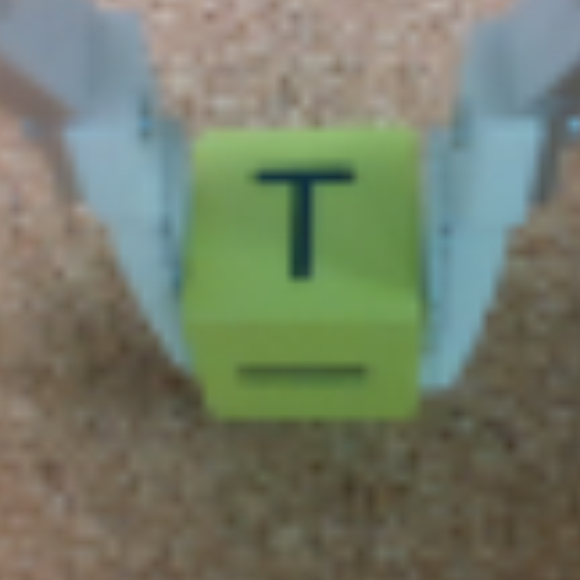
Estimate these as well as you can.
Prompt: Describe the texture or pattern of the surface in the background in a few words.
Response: Speckled brown and tan

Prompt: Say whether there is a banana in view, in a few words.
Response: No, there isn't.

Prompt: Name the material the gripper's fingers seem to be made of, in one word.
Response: Plastic

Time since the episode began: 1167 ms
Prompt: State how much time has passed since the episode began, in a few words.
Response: 1167 ms

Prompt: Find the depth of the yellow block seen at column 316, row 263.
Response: 16.5 centimeters

